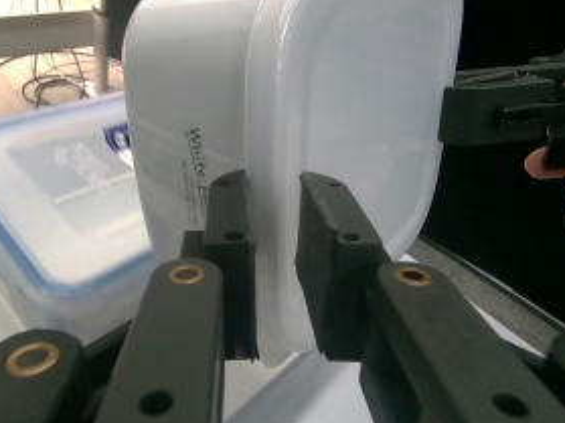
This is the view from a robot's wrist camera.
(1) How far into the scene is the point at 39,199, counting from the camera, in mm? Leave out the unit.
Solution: 180
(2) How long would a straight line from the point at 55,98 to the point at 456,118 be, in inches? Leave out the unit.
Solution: 77.5
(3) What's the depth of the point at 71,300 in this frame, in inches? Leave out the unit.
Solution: 6.0
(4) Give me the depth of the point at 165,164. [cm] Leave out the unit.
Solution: 16.3
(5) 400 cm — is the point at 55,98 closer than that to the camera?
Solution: Yes
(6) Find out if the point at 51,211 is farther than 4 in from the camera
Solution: Yes
